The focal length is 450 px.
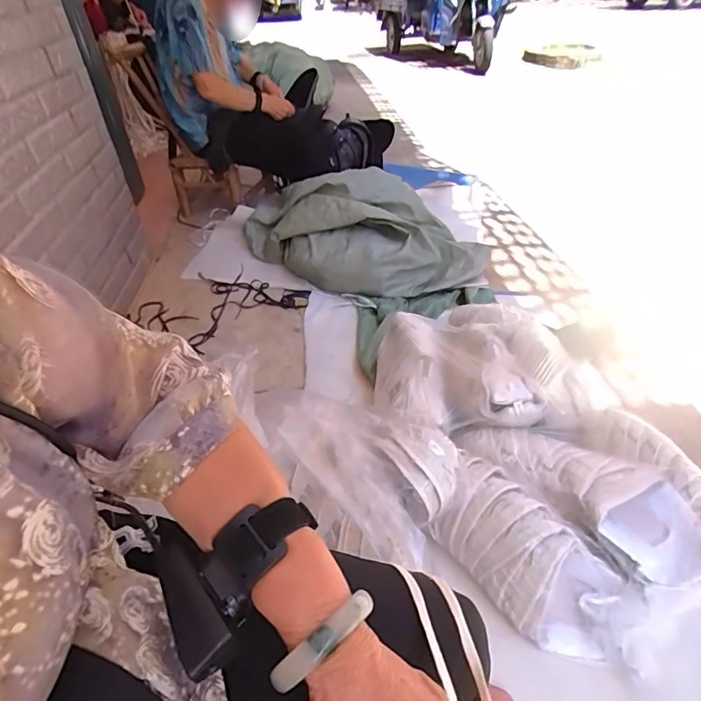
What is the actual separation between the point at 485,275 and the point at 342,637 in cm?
141.2

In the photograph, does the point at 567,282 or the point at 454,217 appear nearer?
the point at 567,282

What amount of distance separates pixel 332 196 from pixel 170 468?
137.5 cm

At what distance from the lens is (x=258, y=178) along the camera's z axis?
2053mm

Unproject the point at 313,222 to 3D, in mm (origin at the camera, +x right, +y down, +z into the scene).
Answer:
(-126, -435, 1531)

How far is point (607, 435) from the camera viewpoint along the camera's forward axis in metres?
0.88

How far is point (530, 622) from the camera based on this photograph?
2.312 ft

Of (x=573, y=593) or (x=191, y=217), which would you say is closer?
(x=573, y=593)

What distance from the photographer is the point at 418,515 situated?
73.8cm

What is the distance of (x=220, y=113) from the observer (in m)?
1.63

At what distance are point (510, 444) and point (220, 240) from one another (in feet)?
4.48

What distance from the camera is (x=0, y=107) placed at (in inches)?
35.35

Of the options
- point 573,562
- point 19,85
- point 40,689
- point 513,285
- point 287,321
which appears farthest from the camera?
point 513,285

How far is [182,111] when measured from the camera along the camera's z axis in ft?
5.38

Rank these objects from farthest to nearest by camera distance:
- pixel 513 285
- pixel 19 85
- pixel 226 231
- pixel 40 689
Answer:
pixel 226 231, pixel 513 285, pixel 19 85, pixel 40 689

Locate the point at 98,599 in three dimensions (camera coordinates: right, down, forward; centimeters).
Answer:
(-15.7, 15.6, 28.3)

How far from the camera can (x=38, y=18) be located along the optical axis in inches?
41.21

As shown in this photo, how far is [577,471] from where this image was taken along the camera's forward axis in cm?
78.2

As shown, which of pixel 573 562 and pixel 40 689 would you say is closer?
pixel 40 689

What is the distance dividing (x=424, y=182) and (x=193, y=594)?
80.19 inches

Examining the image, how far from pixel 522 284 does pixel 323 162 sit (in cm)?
84.8

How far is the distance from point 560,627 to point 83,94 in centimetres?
163.7

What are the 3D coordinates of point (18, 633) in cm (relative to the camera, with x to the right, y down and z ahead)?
(-13.7, 11.7, 18.6)
